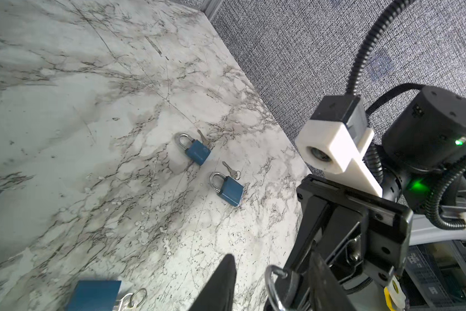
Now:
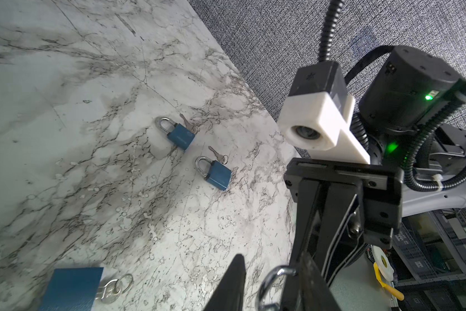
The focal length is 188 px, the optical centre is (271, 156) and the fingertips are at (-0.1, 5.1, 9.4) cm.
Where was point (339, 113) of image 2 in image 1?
[354, 143]
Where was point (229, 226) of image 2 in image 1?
[239, 243]
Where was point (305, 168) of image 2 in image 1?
[318, 186]
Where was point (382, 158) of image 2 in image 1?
[400, 194]
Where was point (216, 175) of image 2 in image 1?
[229, 190]
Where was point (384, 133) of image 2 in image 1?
[407, 170]
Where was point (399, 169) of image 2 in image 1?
[409, 209]
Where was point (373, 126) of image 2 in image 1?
[396, 162]
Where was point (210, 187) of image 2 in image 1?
[223, 203]
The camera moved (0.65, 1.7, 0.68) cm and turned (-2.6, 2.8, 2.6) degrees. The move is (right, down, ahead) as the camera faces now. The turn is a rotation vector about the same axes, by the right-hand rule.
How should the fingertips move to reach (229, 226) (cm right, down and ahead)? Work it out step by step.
Match in image 1: (239, 243)
Lens distortion: small
Without the rotation = (239, 243) rotated by (2.6, -2.8, -2.6) degrees = (234, 235)
Parallax in y = 235 - 226 = 9 px, too small to triangulate
Estimated depth ~ 33.2 cm
Right of the camera ~ -7.3 cm
Down from the camera ~ 11.6 cm
Offset = (right, down, depth) - fingertips = (-7.3, 11.6, 33.2) - (-0.1, 5.1, 9.4) = (-7.2, 6.5, 23.8) cm
Between the fingers? no
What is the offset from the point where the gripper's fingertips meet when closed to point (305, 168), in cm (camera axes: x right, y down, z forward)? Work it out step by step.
Match in image 1: (318, 186)
Lens distortion: small, but non-square pixels can throw off triangulation
Estimated depth ~ 17.7 cm
Right of the camera = (x - centre x) * depth / focal length = (305 - 271) * 17.7 / 188 = 3.2 cm
Down from the camera = (y - centre y) * depth / focal length = (168 - 156) * 17.7 / 188 = 1.1 cm
Offset = (right, down, depth) - fingertips = (3.2, 1.1, 17.7) - (-0.1, 5.1, 9.4) = (3.3, -4.0, 8.3) cm
Between the fingers? no
